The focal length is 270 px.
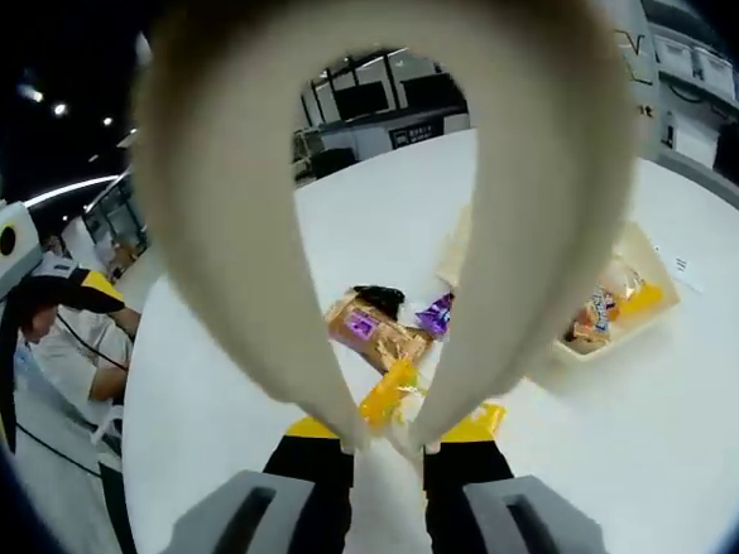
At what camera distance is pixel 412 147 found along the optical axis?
0.714m

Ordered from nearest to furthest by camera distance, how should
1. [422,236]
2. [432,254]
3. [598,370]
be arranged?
[598,370], [432,254], [422,236]

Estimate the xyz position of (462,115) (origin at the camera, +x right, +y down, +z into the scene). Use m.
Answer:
(0.840, -1.525, 2.044)

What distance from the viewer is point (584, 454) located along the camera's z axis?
8.2 cm

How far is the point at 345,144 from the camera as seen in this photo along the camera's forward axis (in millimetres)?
2399

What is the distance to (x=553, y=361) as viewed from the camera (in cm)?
13.4

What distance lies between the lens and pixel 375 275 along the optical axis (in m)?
0.255

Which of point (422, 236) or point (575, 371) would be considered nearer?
point (575, 371)

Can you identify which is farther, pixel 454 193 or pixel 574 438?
pixel 454 193

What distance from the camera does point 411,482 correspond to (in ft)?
0.349

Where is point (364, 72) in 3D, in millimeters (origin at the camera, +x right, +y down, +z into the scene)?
(-135, -3371, 3427)

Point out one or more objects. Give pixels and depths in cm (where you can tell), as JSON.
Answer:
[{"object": "container", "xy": [657, 260]}, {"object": "yellow snack packet", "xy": [389, 393], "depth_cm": 13.6}]

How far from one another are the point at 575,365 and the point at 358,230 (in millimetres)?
288

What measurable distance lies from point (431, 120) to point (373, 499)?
8.029 feet

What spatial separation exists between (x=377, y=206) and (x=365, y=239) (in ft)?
0.328

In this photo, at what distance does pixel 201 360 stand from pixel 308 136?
15.938 feet

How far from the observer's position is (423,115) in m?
1.939

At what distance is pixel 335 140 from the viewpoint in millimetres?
2507
